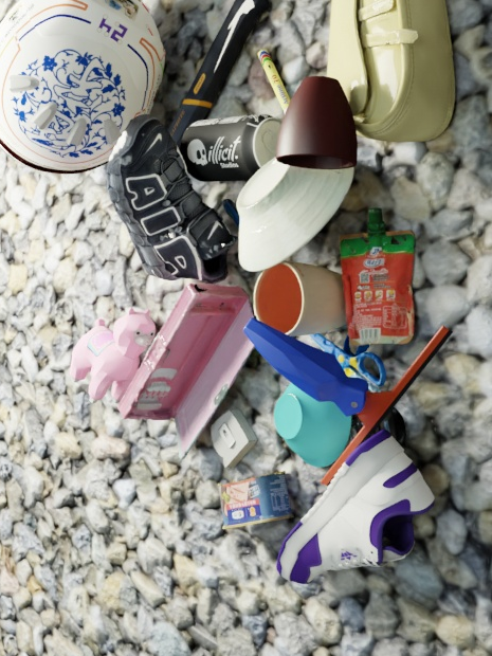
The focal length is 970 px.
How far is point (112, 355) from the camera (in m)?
1.39
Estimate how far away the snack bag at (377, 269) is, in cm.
108.8
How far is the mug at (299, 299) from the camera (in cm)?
113.1
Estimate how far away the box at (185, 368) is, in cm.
127.2
